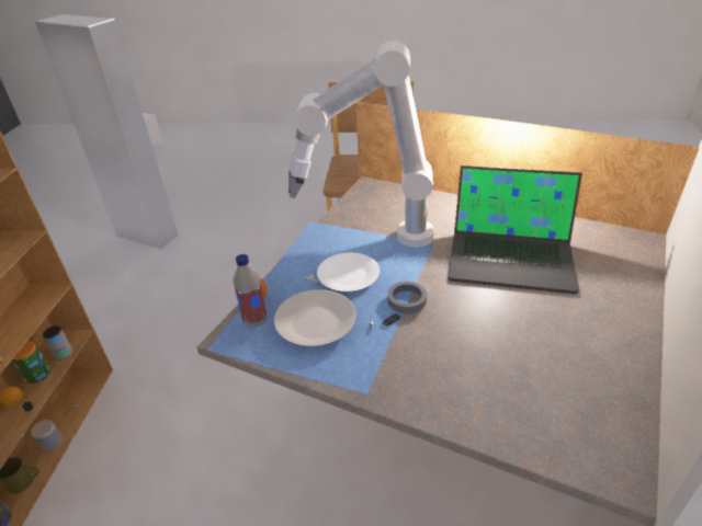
Operator: Figure out whether the spot at column 383, row 486 or the spot at column 476, row 208 is nearer the camera.
Robot: spot at column 476, row 208
Operator: Of the two, the plate at pixel column 348, row 272 and the bottle at pixel column 249, row 293, which is closest to the camera?
Robot: bottle
Operator: Report the point-to-point distance between the plate at pixel column 348, row 272 and the laptop at pixel column 516, row 228. In cm, please. Digits only.
Robot: 51
Operator: What's the depth to the laptop at pixel column 516, row 228, in cm? Digits only.
Robot: 153
Operator: The spot at column 466, row 453 nearer to the lens than the spot at column 688, row 152?
Robot: yes
Operator: what depth is the spot at column 636, row 334 at
In cm, please. Digits only.
Robot: 123
Operator: Please identify which of the spot at column 554, row 287 and the spot at column 410, row 432 is nearest the camera.
Robot: spot at column 410, row 432
